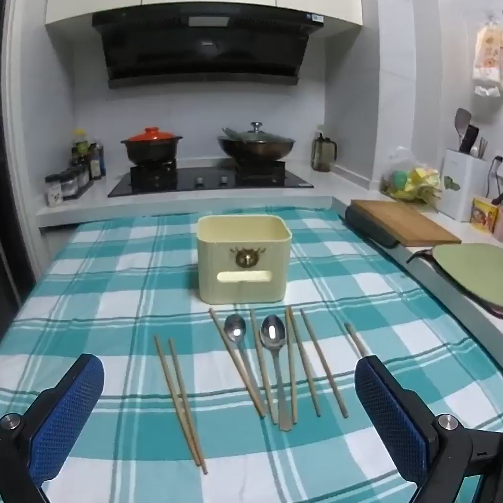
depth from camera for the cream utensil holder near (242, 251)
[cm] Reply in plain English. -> Along the camera's viewing axis, the cream utensil holder near (242, 251) is 48.2 centimeters out.
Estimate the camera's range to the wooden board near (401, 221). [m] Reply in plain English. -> The range from the camera to the wooden board near (401, 221) is 0.709 meters.
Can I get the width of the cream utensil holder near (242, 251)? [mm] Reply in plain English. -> Width-wise, the cream utensil holder near (242, 251) comes in at 152 millimeters.
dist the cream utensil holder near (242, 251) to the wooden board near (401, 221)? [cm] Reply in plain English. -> The direct distance between the cream utensil holder near (242, 251) and the wooden board near (401, 221) works out to 51.3 centimeters.
